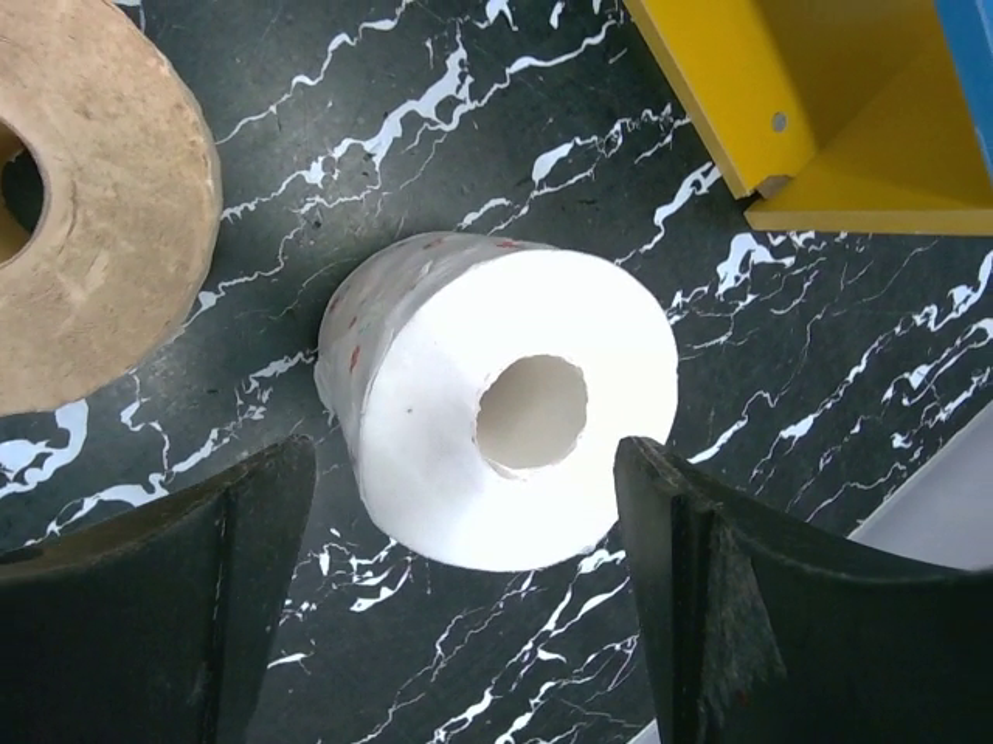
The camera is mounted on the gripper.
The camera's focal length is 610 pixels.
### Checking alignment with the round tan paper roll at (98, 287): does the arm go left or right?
left

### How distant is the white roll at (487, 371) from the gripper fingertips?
1.5 inches

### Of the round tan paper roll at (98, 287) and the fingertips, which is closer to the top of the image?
the round tan paper roll at (98, 287)

